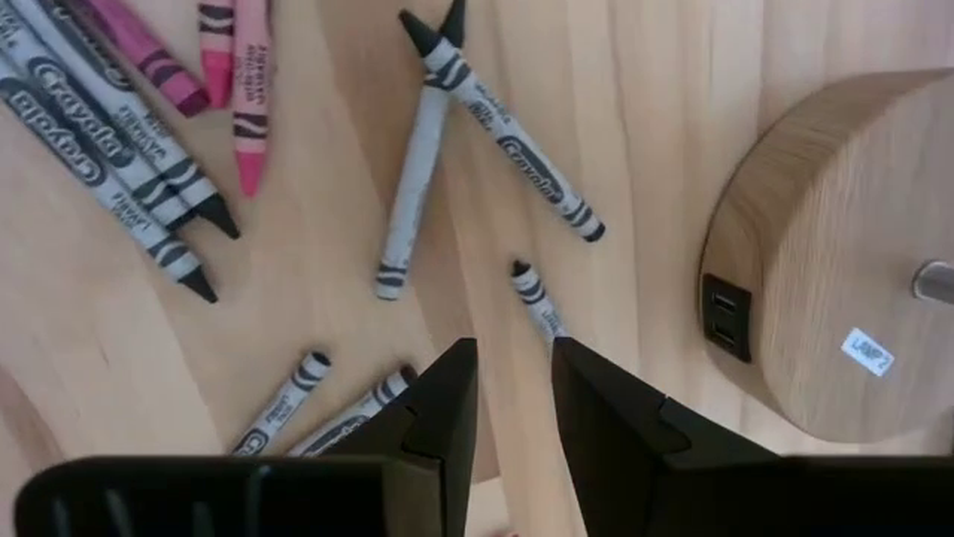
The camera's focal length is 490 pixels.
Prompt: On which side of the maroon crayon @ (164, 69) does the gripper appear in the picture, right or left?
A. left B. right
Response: B.

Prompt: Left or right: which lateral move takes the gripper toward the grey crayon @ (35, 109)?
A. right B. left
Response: B.

